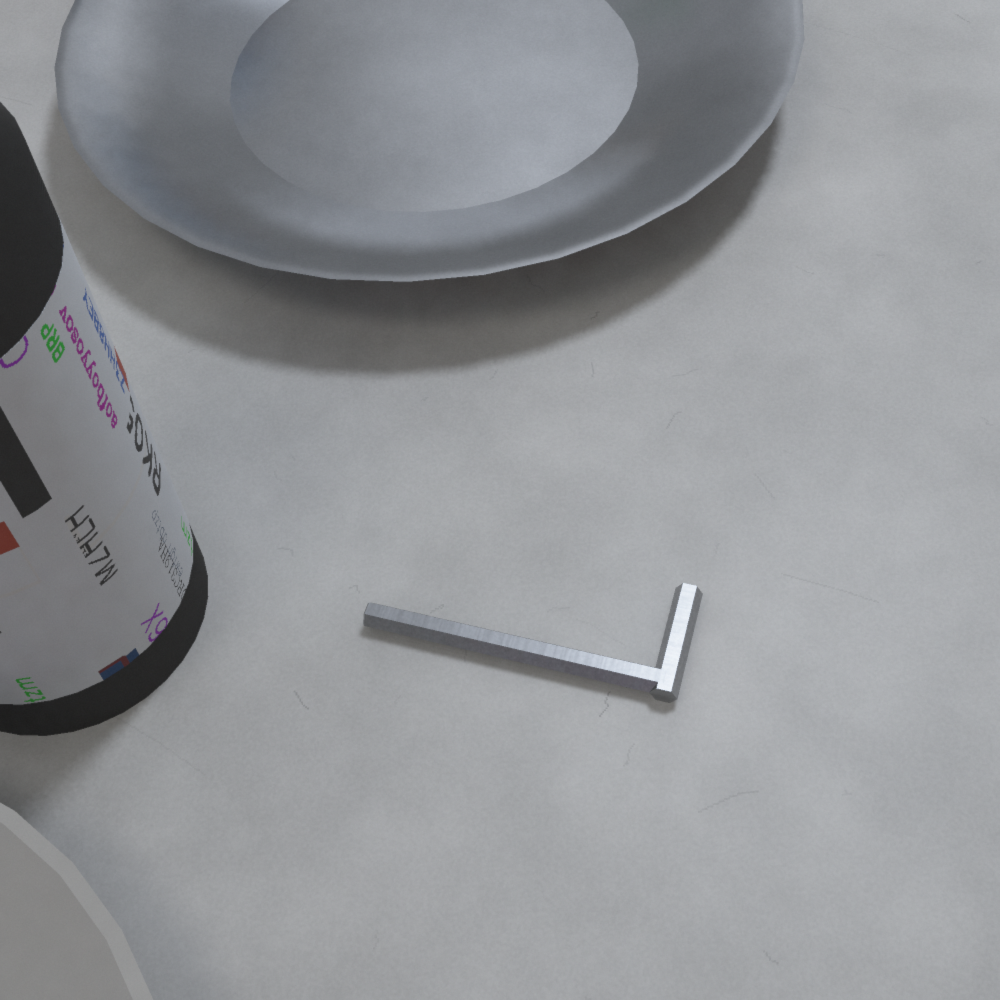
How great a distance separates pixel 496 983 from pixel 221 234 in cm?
19.7

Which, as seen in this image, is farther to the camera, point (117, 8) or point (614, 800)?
point (117, 8)

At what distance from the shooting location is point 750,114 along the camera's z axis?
36.0cm

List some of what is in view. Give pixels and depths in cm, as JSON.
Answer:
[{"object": "hex key", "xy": [558, 656], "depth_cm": 28.6}]

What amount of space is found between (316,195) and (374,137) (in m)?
0.03

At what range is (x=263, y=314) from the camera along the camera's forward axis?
0.36 meters

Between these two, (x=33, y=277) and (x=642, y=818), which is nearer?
(x=33, y=277)

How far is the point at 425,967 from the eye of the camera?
0.26 m

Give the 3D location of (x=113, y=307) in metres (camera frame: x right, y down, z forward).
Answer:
(-0.104, -0.052, 0.361)

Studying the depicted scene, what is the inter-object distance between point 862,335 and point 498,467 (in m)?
0.10

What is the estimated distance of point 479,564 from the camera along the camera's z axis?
1.008 feet

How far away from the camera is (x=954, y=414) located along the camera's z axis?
325mm

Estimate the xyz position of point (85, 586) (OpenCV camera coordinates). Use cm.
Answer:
(-7.9, 1.6, 25.5)

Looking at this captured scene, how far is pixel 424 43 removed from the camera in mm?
414

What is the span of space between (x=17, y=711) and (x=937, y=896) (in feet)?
0.62

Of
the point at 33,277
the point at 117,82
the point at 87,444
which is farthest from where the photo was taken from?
the point at 117,82

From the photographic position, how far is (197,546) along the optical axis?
305mm

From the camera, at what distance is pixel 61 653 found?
0.868ft
